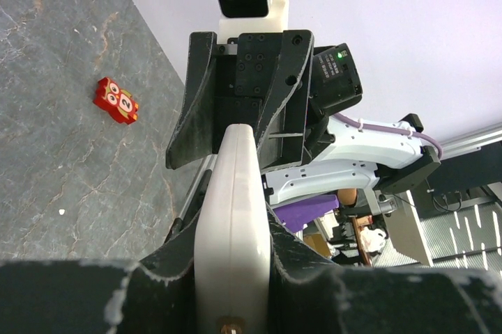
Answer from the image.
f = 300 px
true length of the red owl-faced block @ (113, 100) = 74 millimetres
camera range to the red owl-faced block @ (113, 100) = 453 millimetres
